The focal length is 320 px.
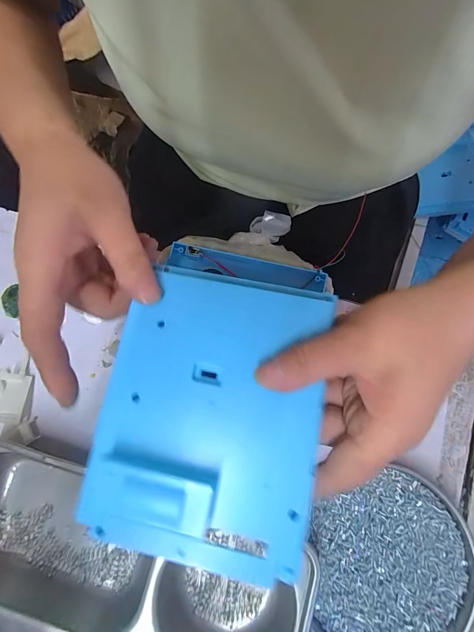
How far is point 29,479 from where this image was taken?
276 mm

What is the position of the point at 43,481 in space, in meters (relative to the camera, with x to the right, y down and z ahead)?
(-0.168, 0.142, 0.276)

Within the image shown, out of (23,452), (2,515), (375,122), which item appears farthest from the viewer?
(2,515)

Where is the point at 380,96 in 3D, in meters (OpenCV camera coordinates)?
(0.082, -0.126, 0.178)

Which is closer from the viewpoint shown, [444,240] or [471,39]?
[471,39]

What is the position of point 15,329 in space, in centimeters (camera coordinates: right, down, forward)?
(-21.4, 1.2, 30.2)

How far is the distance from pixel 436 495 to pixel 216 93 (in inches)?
13.01

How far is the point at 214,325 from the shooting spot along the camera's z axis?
19.5cm

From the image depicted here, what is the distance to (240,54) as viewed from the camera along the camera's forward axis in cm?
17.2

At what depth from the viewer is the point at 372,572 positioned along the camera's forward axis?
0.838 ft

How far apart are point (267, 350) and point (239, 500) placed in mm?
79

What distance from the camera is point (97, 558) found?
26.4 cm

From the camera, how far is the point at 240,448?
174 mm

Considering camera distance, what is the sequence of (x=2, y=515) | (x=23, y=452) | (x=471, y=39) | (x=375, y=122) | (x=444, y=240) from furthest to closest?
(x=444, y=240)
(x=2, y=515)
(x=23, y=452)
(x=375, y=122)
(x=471, y=39)

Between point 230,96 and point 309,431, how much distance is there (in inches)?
8.11

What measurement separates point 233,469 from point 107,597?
193 mm

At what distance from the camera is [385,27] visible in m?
0.15

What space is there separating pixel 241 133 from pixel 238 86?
3.1 cm

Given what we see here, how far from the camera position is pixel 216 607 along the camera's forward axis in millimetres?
255

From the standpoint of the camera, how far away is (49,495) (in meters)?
0.28

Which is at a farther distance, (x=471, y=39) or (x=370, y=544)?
(x=370, y=544)

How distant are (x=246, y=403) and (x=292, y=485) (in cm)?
4.7

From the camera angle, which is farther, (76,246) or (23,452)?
(23,452)
